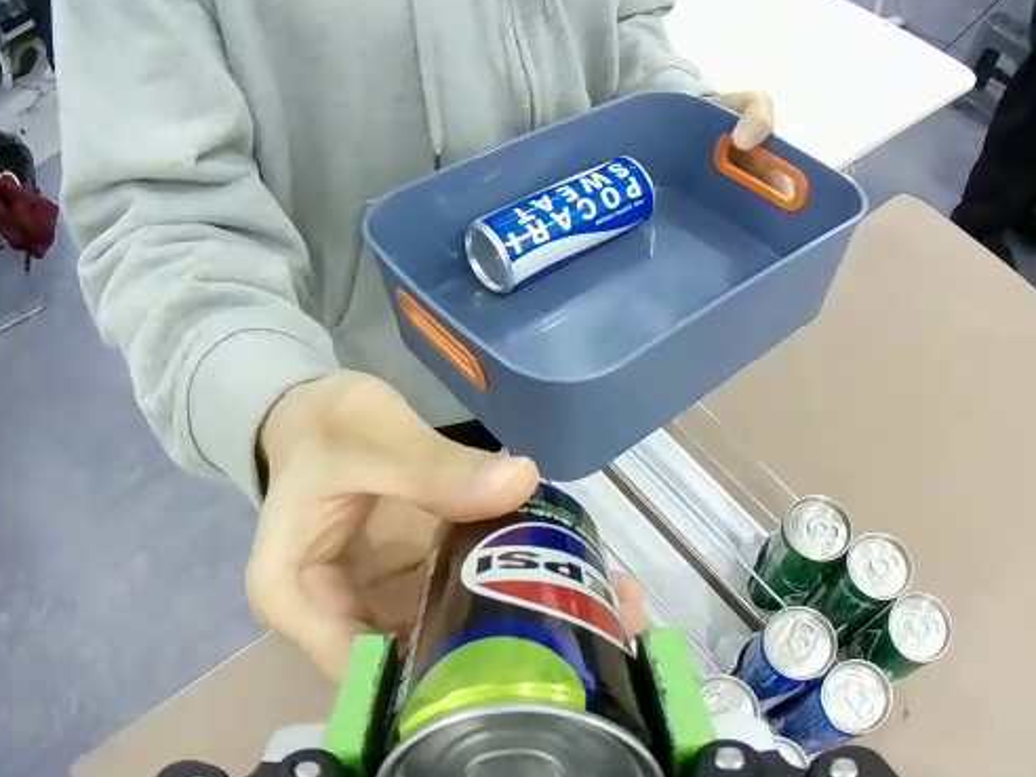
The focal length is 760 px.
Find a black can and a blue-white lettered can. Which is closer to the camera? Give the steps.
Black can: at (527, 773), depth ~ 10.6 cm
Blue-white lettered can: at (561, 220), depth ~ 48.1 cm
Depths: 10.6 < 48.1
Answer: black can
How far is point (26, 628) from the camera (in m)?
1.50
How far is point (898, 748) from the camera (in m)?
0.55
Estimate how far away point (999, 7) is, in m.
2.93
